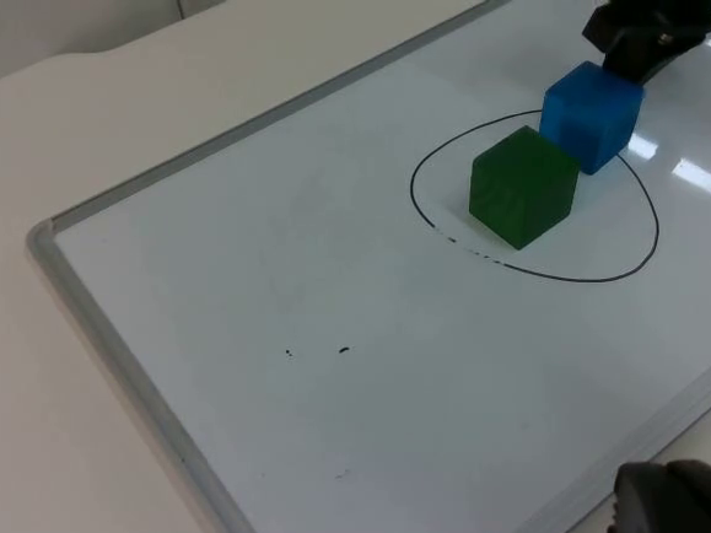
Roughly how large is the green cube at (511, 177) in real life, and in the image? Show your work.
Actual size: about 7.4 cm
Endpoints: (480, 153), (563, 219)
Apparent size = sqrt((563 - 480)^2 + (219 - 153)^2) = 106 px
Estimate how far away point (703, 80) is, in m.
0.61
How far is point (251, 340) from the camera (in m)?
0.47
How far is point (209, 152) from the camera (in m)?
0.59
